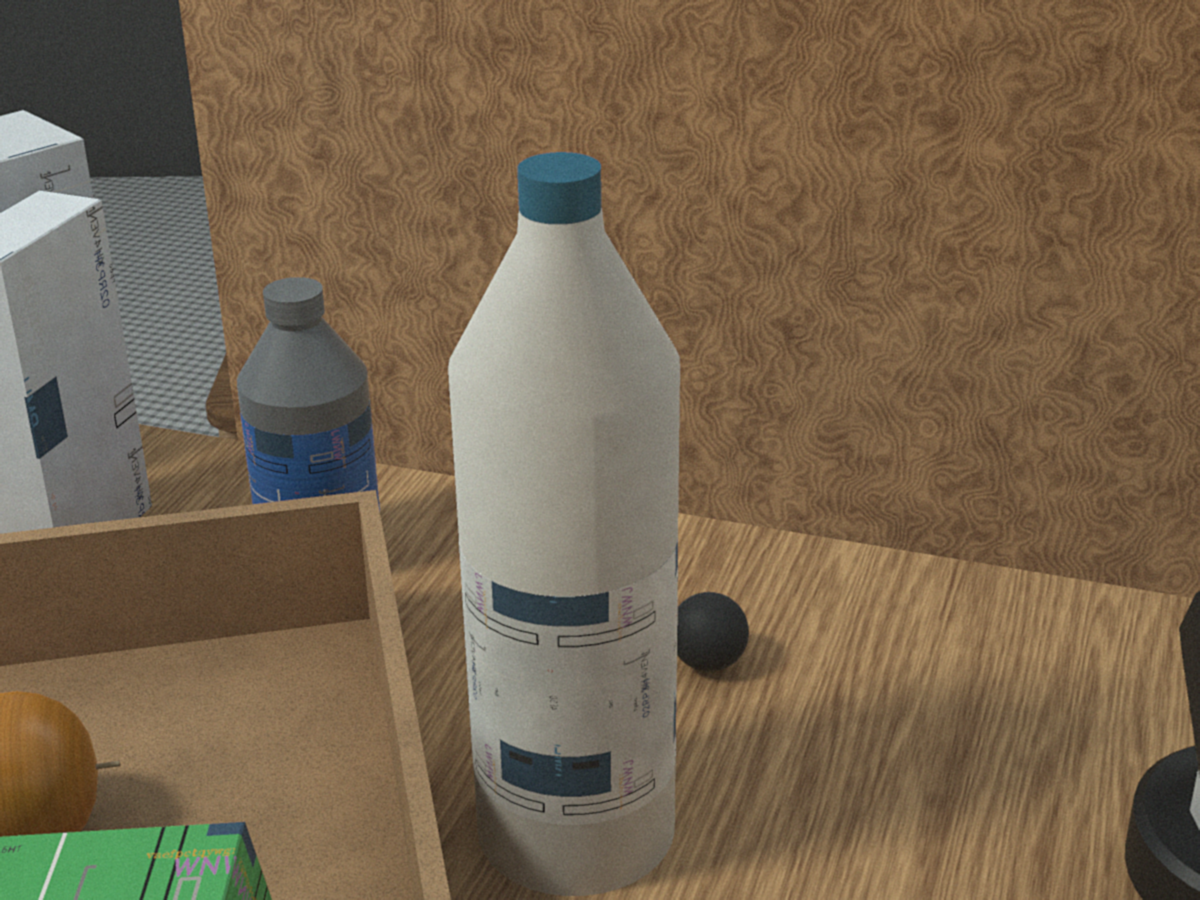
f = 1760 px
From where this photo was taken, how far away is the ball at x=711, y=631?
Depth: 85.7 centimeters.
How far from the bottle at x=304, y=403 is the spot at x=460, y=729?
The distance is about 18.3 centimeters.
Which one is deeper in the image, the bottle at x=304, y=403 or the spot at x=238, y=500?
The spot at x=238, y=500 is more distant.
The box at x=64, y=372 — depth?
I'd say 92.2 centimeters.
